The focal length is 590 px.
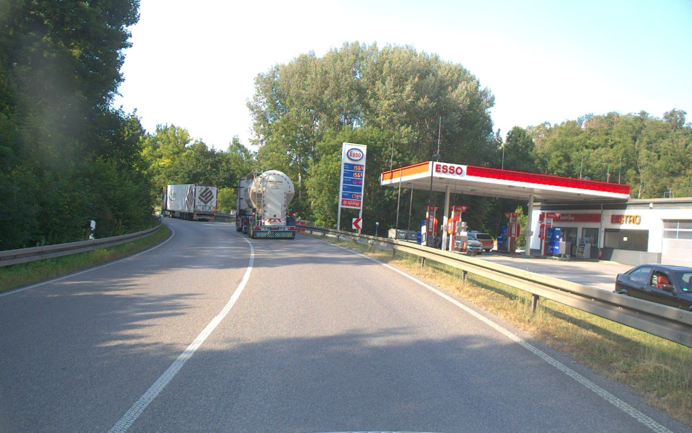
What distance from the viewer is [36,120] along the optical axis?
25316 millimetres

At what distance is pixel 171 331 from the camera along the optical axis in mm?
7684

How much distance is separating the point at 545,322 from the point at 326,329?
3188 mm

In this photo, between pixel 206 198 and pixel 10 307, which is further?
pixel 206 198

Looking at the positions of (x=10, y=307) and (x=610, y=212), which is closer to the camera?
(x=10, y=307)

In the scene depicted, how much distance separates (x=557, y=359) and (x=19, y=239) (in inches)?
559

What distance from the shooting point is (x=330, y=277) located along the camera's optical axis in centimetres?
1458

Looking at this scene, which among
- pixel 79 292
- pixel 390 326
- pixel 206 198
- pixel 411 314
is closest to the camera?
pixel 390 326

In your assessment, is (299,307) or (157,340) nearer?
(157,340)

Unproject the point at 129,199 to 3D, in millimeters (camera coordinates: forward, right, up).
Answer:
(29697, -10889, 793)

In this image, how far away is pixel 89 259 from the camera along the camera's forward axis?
16490 millimetres

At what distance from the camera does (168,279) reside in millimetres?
13524

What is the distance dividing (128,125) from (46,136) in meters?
10.1

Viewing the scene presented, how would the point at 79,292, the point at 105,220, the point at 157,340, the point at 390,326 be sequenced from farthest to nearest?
the point at 105,220
the point at 79,292
the point at 390,326
the point at 157,340

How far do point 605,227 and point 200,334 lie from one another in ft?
137

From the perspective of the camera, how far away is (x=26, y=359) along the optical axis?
619 cm

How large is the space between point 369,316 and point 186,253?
14481mm

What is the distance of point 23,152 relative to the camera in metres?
17.0

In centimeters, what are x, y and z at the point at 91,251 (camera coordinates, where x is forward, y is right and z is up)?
(1804, -776, -101)

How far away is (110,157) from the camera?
33.7m

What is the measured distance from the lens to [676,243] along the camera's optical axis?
3760cm

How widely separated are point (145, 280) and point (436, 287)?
21.4ft

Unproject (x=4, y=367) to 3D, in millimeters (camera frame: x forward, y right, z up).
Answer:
(5813, -3349, -1409)
